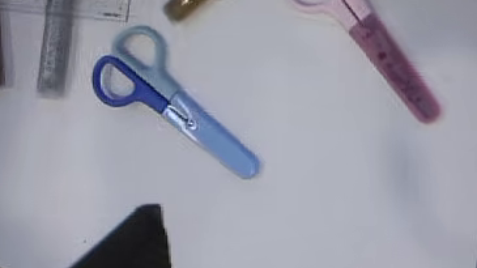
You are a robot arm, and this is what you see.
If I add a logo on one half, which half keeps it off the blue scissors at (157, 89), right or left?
Right.

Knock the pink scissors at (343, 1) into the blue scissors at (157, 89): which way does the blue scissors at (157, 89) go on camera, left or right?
Left.

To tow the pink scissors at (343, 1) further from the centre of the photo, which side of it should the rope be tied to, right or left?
Right.

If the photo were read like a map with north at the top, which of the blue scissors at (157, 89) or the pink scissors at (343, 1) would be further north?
The pink scissors.

